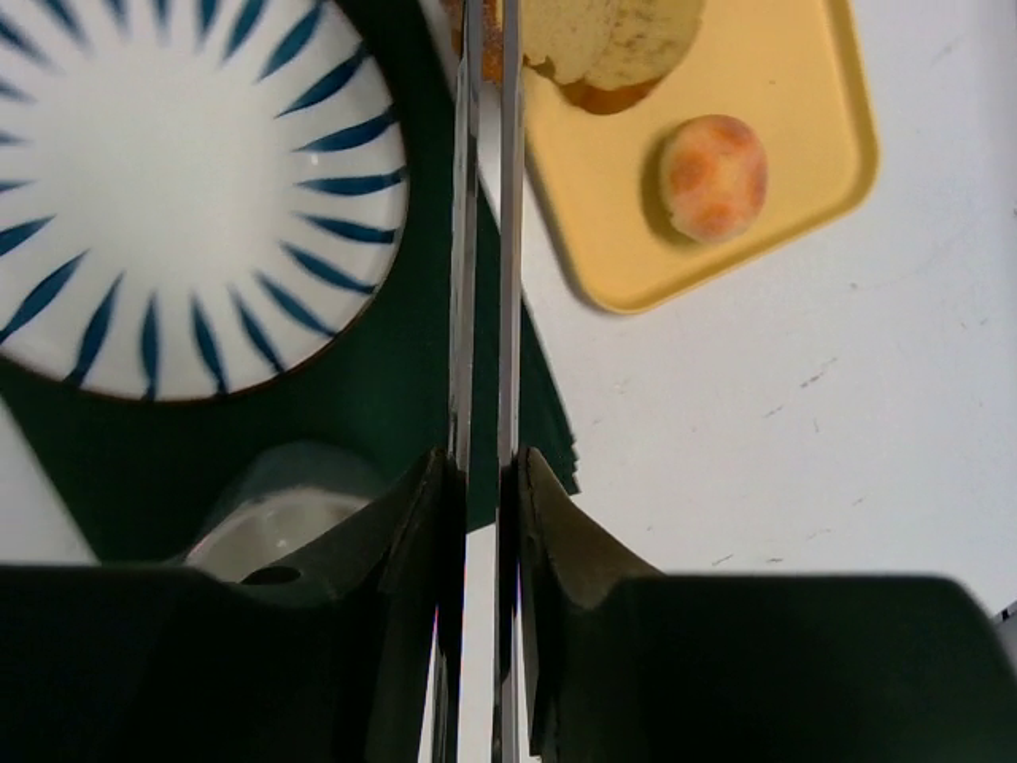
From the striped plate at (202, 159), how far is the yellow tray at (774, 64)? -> Best guess: 0.320 m.
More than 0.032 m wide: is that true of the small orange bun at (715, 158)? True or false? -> true
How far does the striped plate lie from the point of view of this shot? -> It's roughly 0.272 m from the lens.
